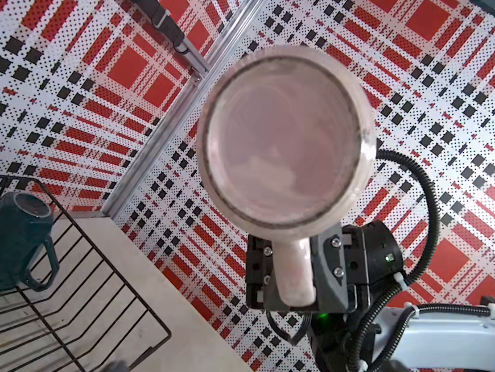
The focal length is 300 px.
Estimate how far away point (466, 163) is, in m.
0.671
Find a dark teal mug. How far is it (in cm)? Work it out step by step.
Position in the image: (4, 243)
Opposite edges: (2, 196), (6, 290)
Apparent size = √((6 − 2)² + (290 − 196)²) = 94 px
True size ≈ 12.6 cm
Depth = focal length × true size / apparent size = 300 × 12.6 / 94 = 40.2 cm
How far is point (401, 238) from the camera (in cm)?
70.0
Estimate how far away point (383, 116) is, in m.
0.712
